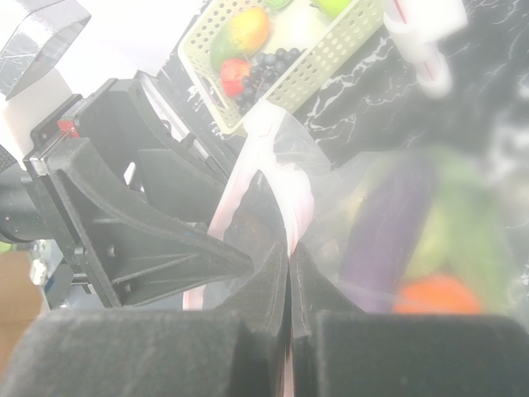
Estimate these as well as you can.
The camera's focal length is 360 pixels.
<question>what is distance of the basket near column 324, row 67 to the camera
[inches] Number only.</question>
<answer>19.2</answer>
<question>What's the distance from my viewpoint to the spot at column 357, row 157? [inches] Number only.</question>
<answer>18.5</answer>
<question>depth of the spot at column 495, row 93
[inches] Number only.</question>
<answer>15.2</answer>
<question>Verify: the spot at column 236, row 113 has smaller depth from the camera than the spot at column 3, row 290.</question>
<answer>yes</answer>
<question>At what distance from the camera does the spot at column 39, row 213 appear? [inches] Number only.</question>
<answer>7.6</answer>
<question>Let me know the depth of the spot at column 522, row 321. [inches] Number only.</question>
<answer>13.5</answer>
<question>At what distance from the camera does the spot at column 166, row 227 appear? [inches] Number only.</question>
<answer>7.4</answer>
